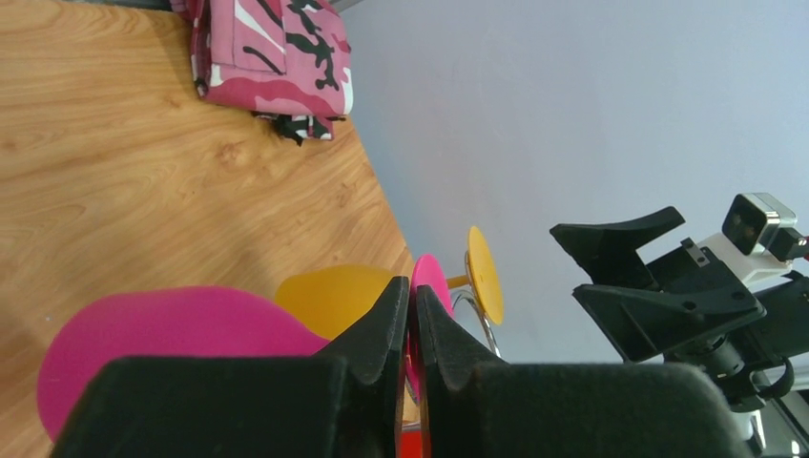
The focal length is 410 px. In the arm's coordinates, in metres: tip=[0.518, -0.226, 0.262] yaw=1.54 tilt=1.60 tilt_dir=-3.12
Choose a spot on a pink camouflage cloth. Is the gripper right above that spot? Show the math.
Pink camouflage cloth: pixel (271, 50)
Going straight down, the gripper lands at: (42, 399)
Gap right in the picture: about -0.015 m (measured parallel to the ground, though from here the point appears right of the landing spot)
Gap up in the picture: about 0.371 m
Picture right, in the arm's axes = (cos(yaw), sin(yaw)) = (cos(1.54), sin(1.54)) = (0.031, 1.000)
Picture up, in the arm's axes = (-sin(yaw), cos(yaw)) = (-1.000, 0.031)
Move = gap right * picture right + gap up * picture up = -0.015 * (0.031, 1.000) + 0.371 * (-1.000, 0.031) = (-0.371, -0.003) m
Target = tip + move = (0.518, -0.226) + (-0.371, -0.003) = (0.147, -0.229) m
Length of the move = sqrt((-0.371)^2 + (-0.003)^2) = 0.371 m
Lined up (within 0.02 m)? 0.371 >= 0.02, so no
